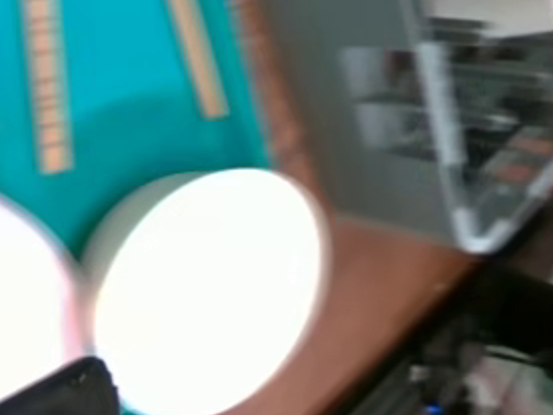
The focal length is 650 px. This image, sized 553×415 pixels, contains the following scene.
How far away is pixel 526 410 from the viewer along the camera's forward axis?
1.479 meters

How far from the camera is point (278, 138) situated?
1.238ft

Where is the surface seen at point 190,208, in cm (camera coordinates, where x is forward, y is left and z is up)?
(30.3, 3.6, 0.0)

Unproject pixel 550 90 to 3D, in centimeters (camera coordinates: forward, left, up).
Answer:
(45.2, -20.2, 8.7)

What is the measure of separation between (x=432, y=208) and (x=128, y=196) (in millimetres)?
151

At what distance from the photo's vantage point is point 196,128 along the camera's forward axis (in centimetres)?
33.7

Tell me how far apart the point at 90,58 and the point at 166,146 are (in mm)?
54

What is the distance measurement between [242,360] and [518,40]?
0.299 metres

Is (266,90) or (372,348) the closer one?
(266,90)

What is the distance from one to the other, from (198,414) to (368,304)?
0.584ft

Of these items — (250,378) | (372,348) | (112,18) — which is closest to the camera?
(112,18)

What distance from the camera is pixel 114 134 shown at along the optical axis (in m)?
0.313

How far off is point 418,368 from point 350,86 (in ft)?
0.817

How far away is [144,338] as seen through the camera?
31.5 centimetres

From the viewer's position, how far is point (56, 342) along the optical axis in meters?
0.312

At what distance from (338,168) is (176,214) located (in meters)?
0.116

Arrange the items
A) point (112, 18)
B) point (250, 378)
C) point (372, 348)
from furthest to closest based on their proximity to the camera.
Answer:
point (372, 348) → point (250, 378) → point (112, 18)

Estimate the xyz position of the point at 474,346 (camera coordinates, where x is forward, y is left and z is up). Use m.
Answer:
(0.517, -0.161, -0.114)

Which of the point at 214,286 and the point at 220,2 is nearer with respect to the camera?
the point at 220,2

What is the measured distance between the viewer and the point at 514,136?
1.393 feet

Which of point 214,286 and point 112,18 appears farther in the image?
point 214,286

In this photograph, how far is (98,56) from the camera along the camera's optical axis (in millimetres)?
299

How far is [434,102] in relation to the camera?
296mm
